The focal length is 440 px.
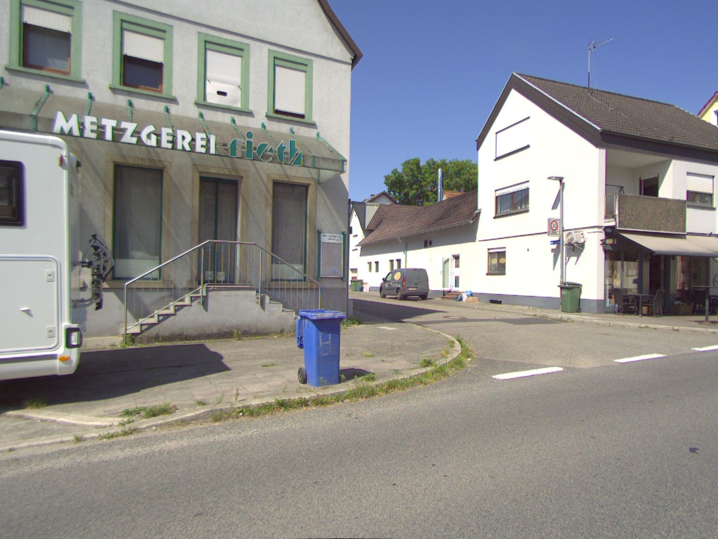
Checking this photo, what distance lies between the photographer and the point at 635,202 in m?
16.6

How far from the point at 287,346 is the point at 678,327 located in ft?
37.1

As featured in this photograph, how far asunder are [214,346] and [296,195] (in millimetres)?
4915

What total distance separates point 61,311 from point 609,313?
16.0 metres

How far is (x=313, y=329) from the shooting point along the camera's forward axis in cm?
542

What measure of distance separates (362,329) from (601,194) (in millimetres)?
11662

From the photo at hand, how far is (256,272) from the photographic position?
1049 cm

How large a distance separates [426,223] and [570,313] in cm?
1418

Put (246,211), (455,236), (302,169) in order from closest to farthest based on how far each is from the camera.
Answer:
(246,211) < (302,169) < (455,236)

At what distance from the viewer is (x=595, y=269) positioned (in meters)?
16.7

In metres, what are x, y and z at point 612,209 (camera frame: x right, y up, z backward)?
(9.11, 2.06, -16.24)

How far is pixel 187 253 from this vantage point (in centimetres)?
975

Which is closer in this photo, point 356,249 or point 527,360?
point 527,360

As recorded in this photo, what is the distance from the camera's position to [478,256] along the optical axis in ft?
76.3

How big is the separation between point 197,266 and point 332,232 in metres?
3.42

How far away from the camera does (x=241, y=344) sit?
26.8 feet

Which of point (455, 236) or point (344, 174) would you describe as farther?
point (455, 236)

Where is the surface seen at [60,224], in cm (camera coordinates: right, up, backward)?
(-314, 46, -455)

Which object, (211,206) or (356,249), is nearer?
(211,206)

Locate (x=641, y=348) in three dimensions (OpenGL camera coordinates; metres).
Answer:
(5.68, -1.53, -9.06)

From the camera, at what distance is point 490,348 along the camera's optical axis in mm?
8746

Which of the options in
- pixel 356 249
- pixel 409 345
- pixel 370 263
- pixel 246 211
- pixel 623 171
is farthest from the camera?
pixel 356 249

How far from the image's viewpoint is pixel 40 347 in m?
4.52
